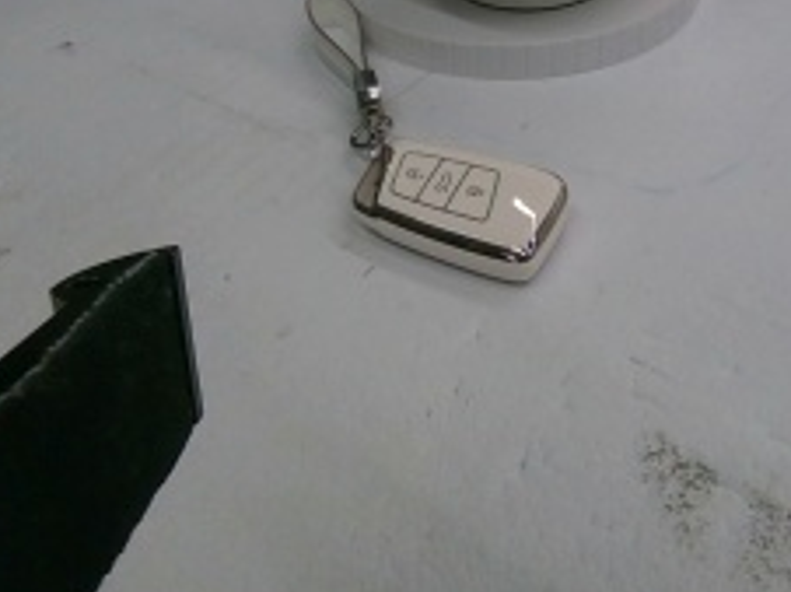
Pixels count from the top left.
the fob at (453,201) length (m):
0.065
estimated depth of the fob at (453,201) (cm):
22.9
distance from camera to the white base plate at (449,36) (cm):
30.7
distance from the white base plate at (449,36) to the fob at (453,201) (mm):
106
